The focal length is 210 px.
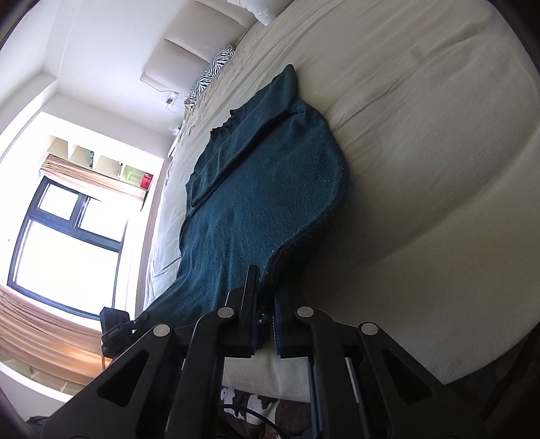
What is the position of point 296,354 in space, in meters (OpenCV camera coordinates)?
(0.011, 0.050, 0.064)

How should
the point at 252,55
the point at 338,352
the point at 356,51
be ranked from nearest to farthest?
the point at 338,352 < the point at 356,51 < the point at 252,55

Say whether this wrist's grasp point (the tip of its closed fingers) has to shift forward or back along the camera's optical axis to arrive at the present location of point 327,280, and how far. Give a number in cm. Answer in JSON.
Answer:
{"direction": "forward", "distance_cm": 7.2}

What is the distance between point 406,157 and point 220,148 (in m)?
0.470

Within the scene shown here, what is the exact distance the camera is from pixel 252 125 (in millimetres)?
422

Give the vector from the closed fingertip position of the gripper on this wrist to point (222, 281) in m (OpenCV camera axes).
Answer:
(-0.077, 0.072, 0.216)

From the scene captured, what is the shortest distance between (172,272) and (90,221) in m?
2.721

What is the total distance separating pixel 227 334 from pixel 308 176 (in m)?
0.225

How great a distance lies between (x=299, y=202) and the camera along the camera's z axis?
261mm

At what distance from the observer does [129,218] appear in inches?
102.11

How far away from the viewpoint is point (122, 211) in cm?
257.7

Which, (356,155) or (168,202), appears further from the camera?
(168,202)

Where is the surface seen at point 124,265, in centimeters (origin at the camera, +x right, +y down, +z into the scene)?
(-188.2, 62.4, 227.4)

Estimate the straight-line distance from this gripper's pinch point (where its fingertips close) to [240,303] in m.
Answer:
0.044

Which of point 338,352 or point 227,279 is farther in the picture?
point 227,279

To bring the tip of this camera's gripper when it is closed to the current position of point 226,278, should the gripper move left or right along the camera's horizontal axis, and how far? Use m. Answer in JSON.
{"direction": "left", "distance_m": 0.068}

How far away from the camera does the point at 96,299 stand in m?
1.935

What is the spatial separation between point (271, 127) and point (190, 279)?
0.370 meters

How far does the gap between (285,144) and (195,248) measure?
0.316m

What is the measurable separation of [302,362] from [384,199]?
186mm

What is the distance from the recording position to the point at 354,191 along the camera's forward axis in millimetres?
207

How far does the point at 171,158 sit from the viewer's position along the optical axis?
2.235m

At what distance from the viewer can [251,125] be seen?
0.426 metres

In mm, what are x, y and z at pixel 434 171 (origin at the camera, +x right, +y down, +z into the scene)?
(152, -42, 141)

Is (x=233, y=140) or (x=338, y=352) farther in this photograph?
(x=233, y=140)

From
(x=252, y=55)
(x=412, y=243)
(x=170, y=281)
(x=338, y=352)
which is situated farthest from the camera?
(x=252, y=55)

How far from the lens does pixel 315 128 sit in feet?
0.903
